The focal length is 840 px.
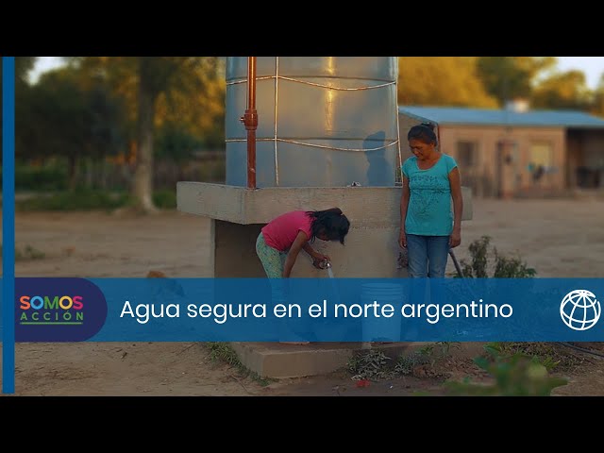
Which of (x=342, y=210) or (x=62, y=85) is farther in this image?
(x=62, y=85)

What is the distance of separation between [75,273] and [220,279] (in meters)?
4.72

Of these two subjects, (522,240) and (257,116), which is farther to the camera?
(522,240)

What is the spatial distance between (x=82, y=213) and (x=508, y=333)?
1801cm

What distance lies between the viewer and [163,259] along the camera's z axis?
13102 mm

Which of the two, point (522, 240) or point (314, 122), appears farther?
point (522, 240)

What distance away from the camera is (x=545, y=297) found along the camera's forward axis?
719 cm

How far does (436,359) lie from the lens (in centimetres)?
616

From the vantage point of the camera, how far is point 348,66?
7.19 metres

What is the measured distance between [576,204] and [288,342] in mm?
20920

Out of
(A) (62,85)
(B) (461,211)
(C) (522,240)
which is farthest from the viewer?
(A) (62,85)

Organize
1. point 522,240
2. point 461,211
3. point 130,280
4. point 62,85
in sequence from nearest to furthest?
1. point 461,211
2. point 130,280
3. point 522,240
4. point 62,85

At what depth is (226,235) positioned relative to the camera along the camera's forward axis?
24.7ft

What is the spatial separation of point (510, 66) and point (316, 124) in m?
51.4

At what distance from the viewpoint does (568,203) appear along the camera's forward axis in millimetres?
25938

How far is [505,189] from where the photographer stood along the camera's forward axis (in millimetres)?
29109

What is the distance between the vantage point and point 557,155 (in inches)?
1220

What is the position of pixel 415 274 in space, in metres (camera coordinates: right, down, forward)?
(0.88, 0.37, 6.47)

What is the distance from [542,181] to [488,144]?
270cm

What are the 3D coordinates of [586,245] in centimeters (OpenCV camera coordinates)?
(486, 33, 1428)

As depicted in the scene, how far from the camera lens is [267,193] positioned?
6.41 m

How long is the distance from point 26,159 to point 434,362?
1041 inches

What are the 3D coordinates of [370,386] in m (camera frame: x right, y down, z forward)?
(0.48, 1.12, 5.83)
